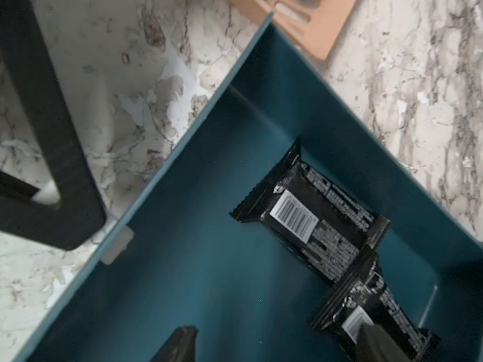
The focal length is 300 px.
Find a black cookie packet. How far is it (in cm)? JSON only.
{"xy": [319, 220], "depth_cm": 16.6}
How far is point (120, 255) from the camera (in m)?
0.139
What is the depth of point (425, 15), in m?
0.228
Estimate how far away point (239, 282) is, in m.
0.161
